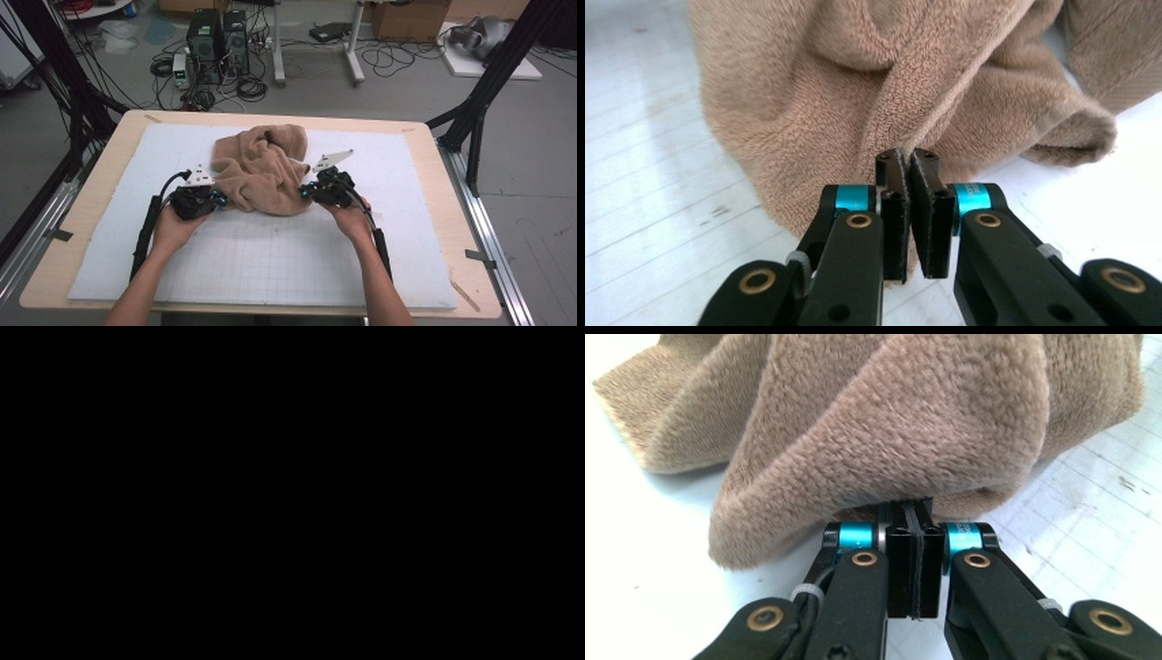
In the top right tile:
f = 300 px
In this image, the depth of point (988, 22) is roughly 0.12 meters.
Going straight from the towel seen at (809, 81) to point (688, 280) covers 0.11 meters.
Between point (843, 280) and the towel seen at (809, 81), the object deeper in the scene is the towel seen at (809, 81).
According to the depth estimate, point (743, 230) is 0.15 meters from the camera.
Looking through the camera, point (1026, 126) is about 0.13 meters away.
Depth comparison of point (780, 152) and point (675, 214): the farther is point (675, 214).
